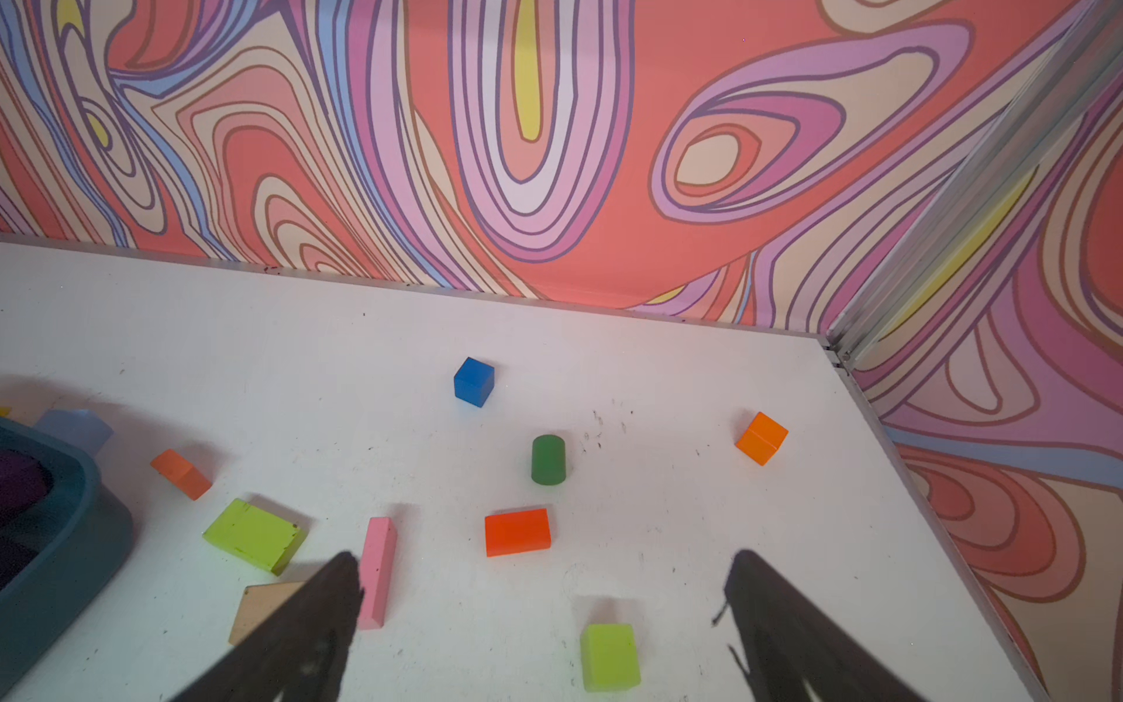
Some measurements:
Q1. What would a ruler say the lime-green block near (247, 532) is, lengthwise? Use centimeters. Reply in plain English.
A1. Along its longest axis, the lime-green block near (247, 532) measures 6.4 cm.

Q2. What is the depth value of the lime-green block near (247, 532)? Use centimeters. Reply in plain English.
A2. The distance between the lens and the lime-green block near (247, 532) is 29.0 cm.

